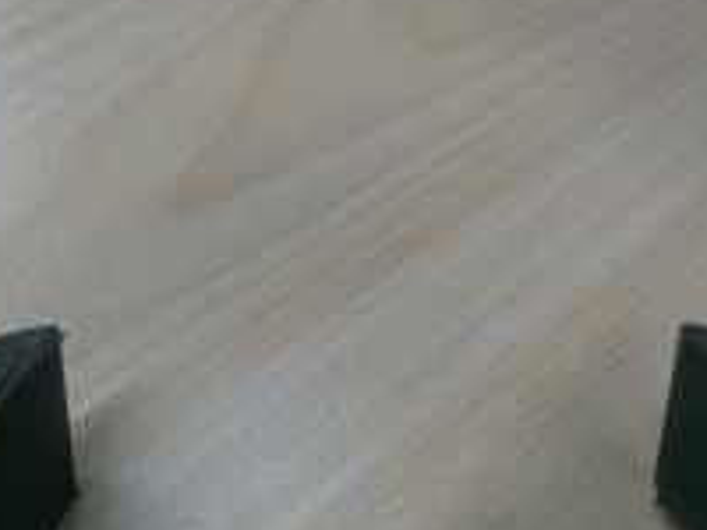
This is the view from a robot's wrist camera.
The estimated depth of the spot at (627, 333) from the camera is 119 mm.
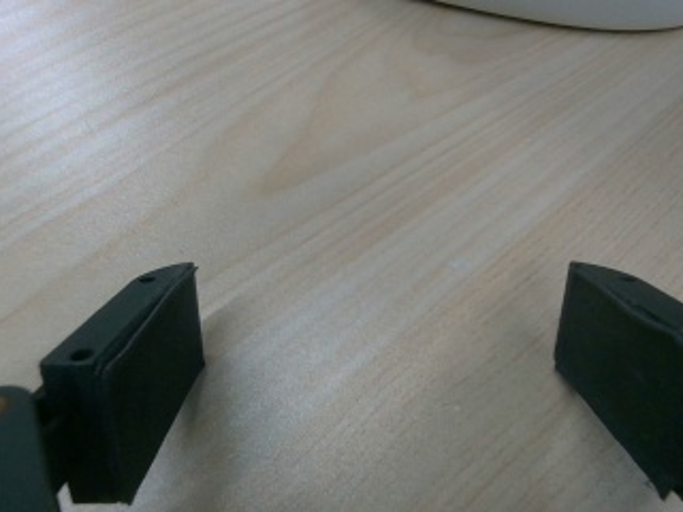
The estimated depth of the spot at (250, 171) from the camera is 130 mm.
